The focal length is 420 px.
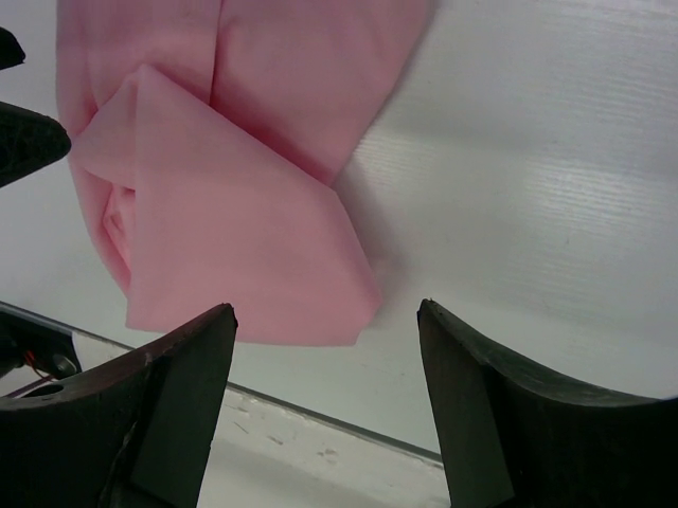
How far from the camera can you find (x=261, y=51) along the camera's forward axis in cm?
19.9

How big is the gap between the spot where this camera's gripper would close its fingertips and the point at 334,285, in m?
0.09

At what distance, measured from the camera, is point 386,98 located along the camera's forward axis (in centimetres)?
20.4

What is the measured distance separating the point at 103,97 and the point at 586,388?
23.2cm

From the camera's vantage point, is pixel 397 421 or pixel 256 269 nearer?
pixel 256 269

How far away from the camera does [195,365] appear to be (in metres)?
0.11

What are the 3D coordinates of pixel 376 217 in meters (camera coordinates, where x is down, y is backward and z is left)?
(-0.024, -0.249, -0.021)

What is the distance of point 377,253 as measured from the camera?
0.856 ft

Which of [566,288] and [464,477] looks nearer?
[464,477]

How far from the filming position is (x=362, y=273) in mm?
237

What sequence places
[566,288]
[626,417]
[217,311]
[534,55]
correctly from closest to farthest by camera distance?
1. [626,417]
2. [217,311]
3. [534,55]
4. [566,288]

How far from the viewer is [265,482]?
1.501 ft

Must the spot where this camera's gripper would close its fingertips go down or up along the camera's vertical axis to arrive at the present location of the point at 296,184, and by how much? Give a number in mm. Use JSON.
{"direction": "up", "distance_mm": 57}

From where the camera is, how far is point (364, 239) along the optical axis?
0.26m

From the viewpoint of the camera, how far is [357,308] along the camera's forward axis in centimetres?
24.7

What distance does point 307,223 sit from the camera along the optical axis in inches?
8.81

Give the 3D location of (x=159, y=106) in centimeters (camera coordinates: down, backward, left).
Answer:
(-7.2, -19.7, 8.6)

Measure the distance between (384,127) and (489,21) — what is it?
0.07m

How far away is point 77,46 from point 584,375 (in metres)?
0.33

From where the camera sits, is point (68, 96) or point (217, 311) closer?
point (217, 311)

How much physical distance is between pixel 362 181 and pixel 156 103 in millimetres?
113

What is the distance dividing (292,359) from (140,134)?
0.669 feet

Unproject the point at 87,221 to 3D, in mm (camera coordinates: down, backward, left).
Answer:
(-23, -263, 161)

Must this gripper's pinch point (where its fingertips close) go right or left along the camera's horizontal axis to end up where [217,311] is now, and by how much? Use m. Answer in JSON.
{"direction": "left", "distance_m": 0.034}

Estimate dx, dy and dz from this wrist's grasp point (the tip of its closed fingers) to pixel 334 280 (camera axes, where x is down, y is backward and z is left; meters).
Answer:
(-0.006, -0.089, -0.001)

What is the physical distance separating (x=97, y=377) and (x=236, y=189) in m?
0.15

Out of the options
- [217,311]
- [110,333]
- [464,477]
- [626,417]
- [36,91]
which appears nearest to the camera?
[626,417]
